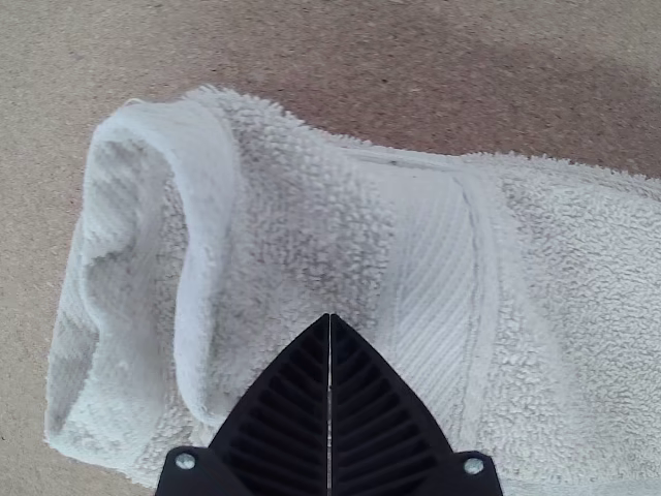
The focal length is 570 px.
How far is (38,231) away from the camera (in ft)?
0.602

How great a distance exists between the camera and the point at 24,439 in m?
0.200

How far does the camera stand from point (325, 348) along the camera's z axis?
0.137 metres

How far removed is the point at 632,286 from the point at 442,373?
7.1 centimetres

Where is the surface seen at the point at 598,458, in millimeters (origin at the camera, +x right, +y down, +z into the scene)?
(92, 70, 169)

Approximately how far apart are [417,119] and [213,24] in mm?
73

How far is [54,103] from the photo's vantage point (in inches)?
6.91

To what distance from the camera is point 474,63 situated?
163mm

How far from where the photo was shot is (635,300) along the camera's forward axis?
0.547 ft

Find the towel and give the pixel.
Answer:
(300, 222)

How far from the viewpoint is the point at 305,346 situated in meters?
0.135

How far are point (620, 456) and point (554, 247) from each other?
81mm

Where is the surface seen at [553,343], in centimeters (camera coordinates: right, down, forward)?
(6.9, 2.7, 16.9)

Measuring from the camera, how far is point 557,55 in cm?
16.0

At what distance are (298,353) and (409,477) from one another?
0.044 metres
